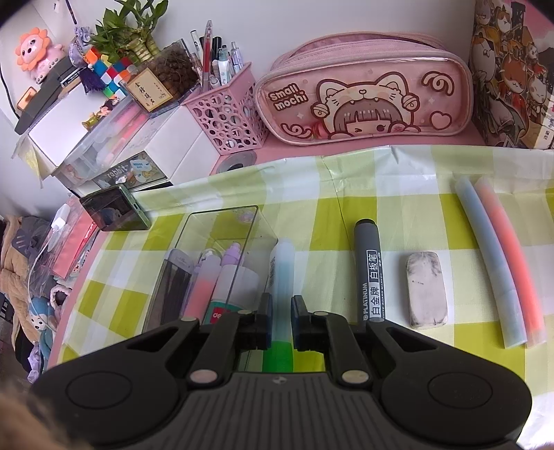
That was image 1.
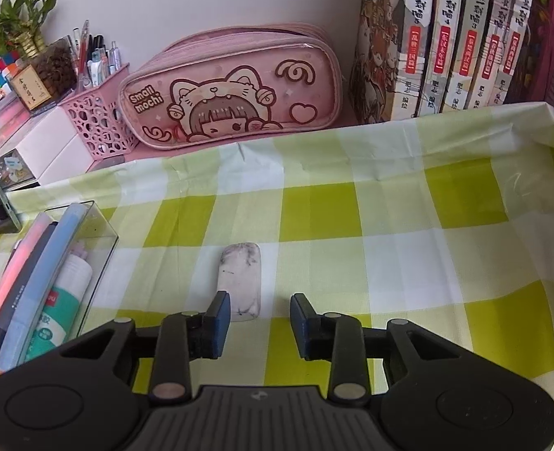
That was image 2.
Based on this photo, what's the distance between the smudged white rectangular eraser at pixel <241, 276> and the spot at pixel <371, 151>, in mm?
122

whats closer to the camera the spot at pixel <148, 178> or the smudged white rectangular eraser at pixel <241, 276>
smudged white rectangular eraser at pixel <241, 276>

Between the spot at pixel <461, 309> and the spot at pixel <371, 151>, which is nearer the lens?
spot at pixel <461, 309>

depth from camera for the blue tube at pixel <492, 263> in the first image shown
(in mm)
127

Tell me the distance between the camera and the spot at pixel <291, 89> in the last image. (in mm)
255

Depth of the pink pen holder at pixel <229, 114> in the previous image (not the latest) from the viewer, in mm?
277

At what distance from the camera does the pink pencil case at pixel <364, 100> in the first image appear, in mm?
203

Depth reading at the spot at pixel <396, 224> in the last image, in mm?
193

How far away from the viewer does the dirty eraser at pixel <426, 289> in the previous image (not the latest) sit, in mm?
139

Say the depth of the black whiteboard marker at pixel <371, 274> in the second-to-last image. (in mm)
153

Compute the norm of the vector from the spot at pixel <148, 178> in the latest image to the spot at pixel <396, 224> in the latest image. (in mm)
215

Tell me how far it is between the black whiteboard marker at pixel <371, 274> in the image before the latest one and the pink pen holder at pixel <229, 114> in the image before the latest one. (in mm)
240

